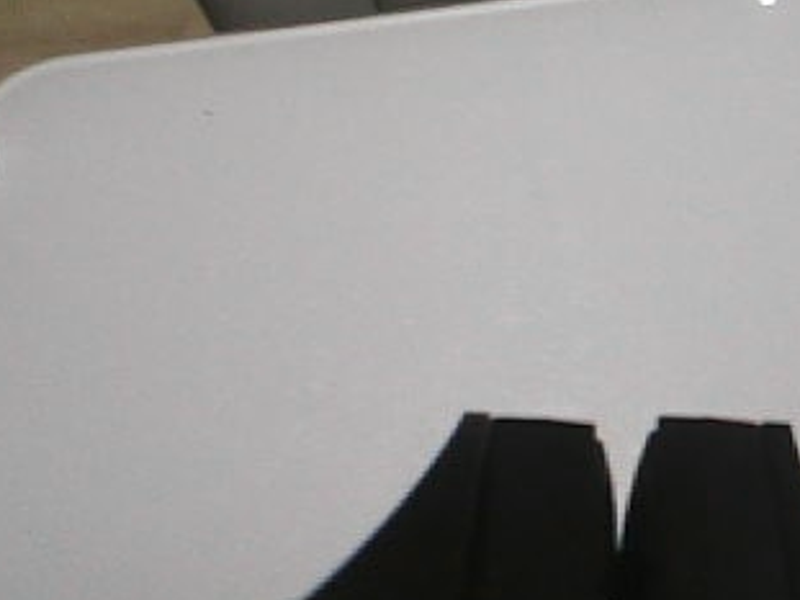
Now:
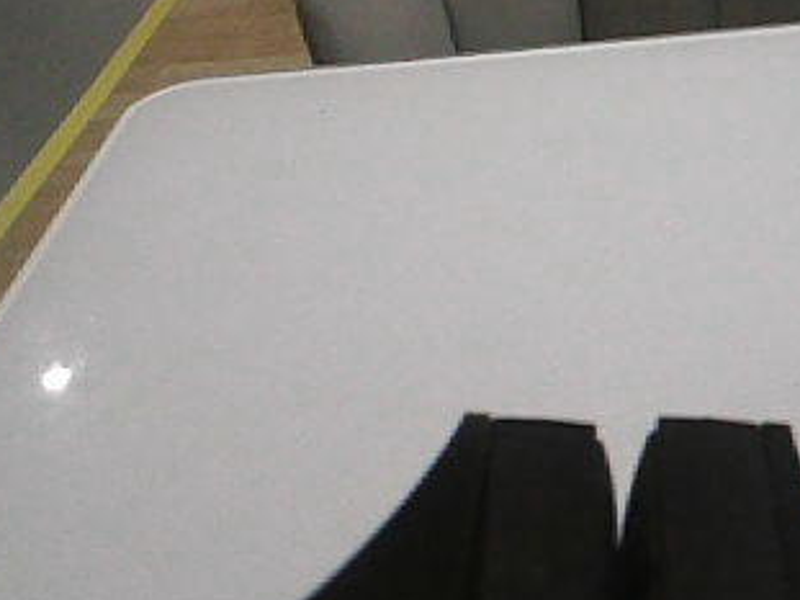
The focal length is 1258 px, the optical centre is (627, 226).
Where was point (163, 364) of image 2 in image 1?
[64, 519]
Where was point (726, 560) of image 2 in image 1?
on the gripper
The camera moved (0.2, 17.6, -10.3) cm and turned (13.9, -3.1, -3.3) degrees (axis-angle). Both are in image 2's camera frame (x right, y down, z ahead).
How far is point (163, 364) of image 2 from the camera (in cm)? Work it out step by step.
Match in image 1: (64, 519)
Lens distortion: small
Without the rotation = (64, 519) rotated by (-13.9, 3.1, 3.3) degrees = (73, 821)
Shift in y = 821 - 364 = 457 px
Pixels from centre = 821 - 226 = 595 px
Depth = (focal length * move down - pixels from centre * move ahead) / shift = (1258 * 17.6 - 595 * (-10.3)) / 457 = (22140.8 - (-6128.5)) / 457 = 28269.3 / 457 = 61.9 cm
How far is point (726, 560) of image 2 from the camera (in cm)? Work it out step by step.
Match in image 1: it moves with the camera, so can't triangulate
Depth by eye ≈ 9.3 cm
